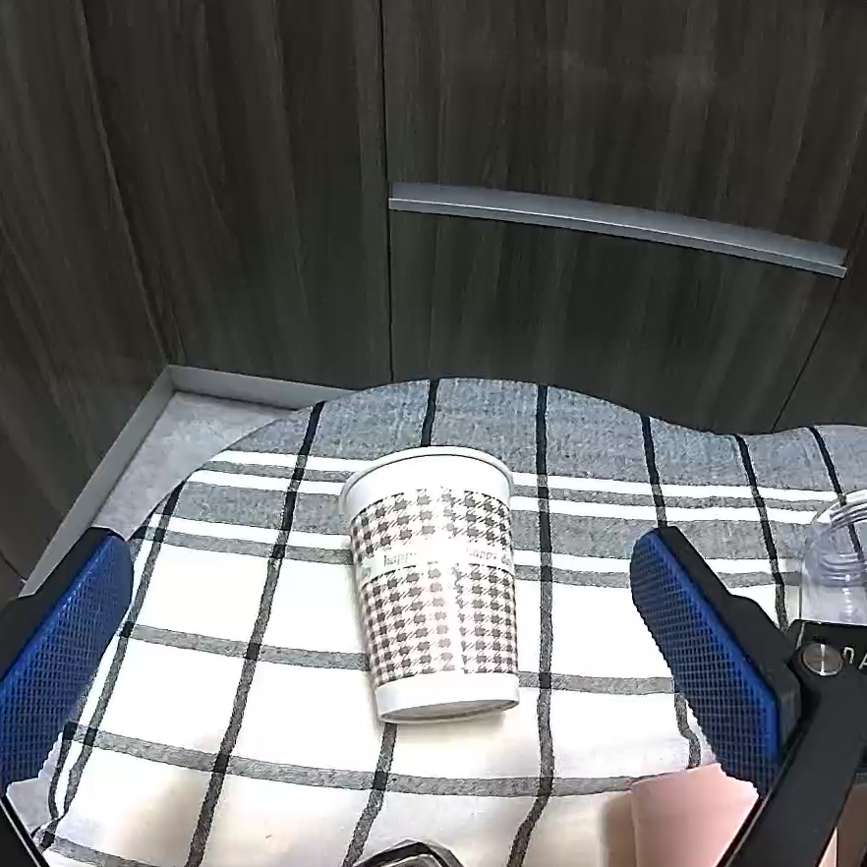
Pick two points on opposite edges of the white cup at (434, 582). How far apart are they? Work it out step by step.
Actual span ≈ 5.7 cm
Opposite edges: (357, 588), (513, 577)
Apparent span = √((513 - 357)² + (588 - 577)²) = 156 px
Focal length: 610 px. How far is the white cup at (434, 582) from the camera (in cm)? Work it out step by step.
Depth = focal length × actual span / apparent span = 610 × 5.7 / 156 = 22.3 cm
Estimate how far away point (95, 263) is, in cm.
75.4
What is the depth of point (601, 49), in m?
0.53
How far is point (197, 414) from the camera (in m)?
1.02
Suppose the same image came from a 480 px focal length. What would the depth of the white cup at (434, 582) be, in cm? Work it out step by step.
Depth = focal length × actual span / apparent span = 480 × 5.7 / 156 = 17.5 cm
